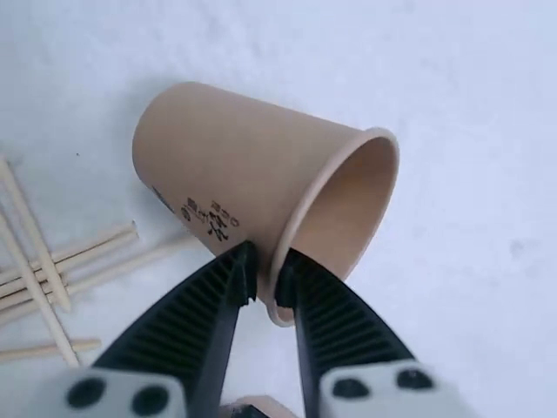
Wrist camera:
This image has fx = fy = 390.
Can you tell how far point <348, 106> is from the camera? 18.4 cm
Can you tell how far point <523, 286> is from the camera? 21.6 cm
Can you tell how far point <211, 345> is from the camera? 9.3 cm
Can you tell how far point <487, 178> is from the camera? 19.5 cm
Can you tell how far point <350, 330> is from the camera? 9.6 cm
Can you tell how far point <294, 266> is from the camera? 12.1 cm
